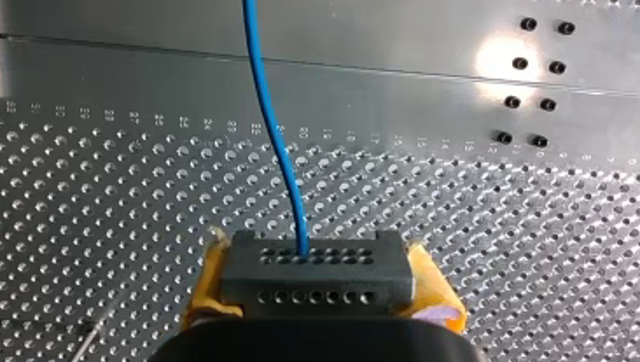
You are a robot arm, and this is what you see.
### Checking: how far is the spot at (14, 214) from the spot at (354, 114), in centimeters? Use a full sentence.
Measured point to point, the spot at (14, 214) and the spot at (354, 114) are 30.5 cm apart.

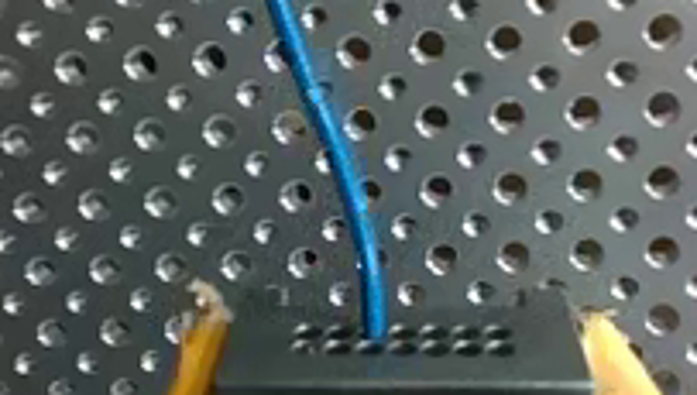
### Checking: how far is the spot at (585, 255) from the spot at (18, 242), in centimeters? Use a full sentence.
Measured point to point, the spot at (585, 255) and the spot at (18, 242) are 16.5 cm apart.

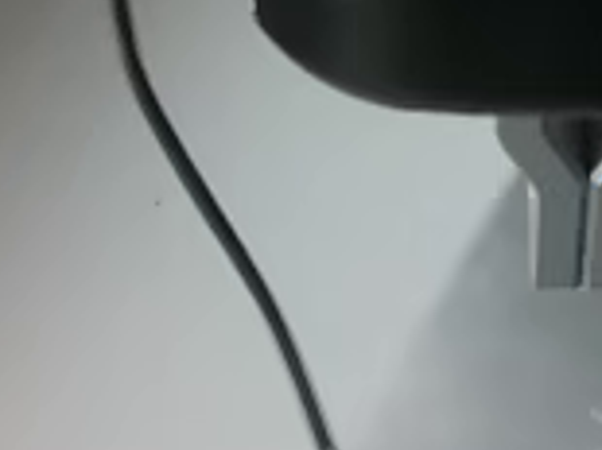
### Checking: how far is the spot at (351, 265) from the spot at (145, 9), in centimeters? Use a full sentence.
Measured point to point, the spot at (351, 265) and the spot at (145, 9) are 64.8 cm apart.

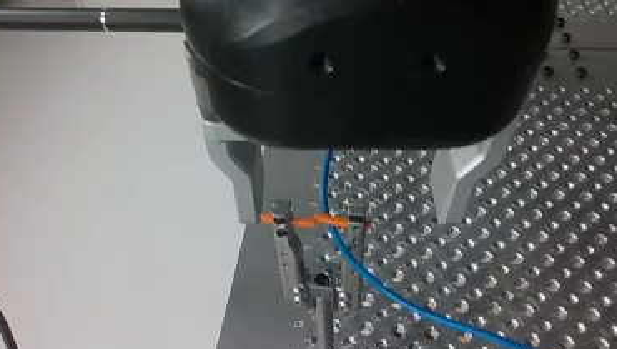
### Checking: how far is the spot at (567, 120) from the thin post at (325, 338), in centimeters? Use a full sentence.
Measured point to point, the spot at (567, 120) and the thin post at (325, 338) are 31.9 cm apart.

